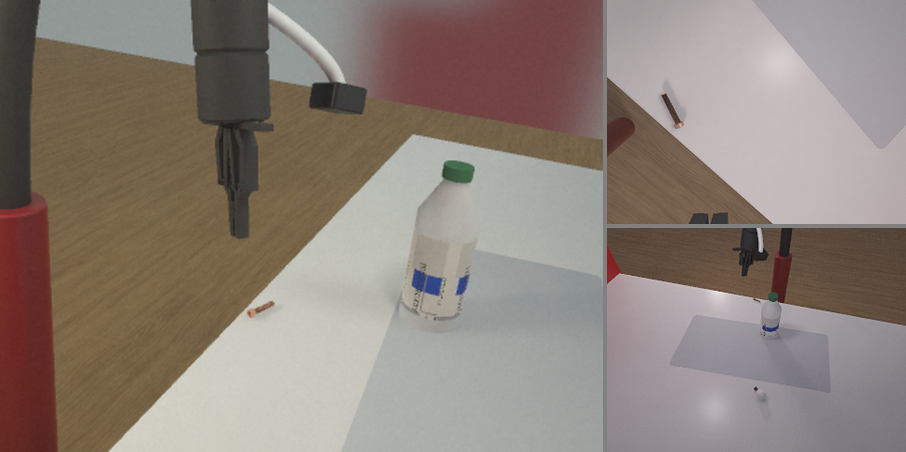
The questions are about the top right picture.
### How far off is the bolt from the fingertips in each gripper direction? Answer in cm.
Should be 5.2cm left, 4.3cm up and 9.1cm forward.

